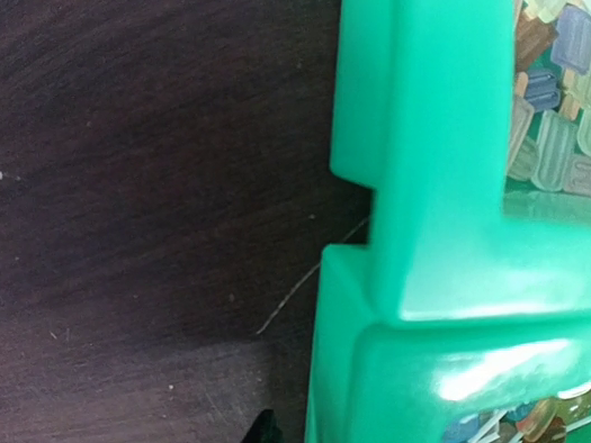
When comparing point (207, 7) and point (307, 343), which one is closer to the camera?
point (207, 7)

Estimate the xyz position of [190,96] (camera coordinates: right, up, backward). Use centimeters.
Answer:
(-2.9, 3.5, -10.0)

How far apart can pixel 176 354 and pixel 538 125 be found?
0.463 feet

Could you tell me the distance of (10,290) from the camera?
0.104m

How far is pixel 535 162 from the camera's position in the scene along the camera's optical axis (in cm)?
10.7

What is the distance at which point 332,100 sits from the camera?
4.08 inches

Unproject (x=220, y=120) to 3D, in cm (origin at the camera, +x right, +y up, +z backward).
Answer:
(-2.1, 2.8, -10.2)

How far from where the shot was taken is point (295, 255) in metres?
0.111

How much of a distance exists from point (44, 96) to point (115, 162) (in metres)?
0.033

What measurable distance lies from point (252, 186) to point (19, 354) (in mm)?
107

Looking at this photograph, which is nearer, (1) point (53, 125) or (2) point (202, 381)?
(1) point (53, 125)

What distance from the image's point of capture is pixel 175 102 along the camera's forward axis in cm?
9.9

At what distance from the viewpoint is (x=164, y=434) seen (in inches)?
4.71

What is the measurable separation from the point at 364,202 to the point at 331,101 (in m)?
0.031

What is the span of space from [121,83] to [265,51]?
4.2cm

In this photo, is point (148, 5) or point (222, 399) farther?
point (222, 399)

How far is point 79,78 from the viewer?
95mm

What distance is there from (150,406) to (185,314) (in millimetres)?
41

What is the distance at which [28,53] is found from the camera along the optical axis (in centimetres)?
9.1

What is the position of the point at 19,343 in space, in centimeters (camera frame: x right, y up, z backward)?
(-10.1, -4.3, -10.8)

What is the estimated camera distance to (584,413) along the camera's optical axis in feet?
0.411
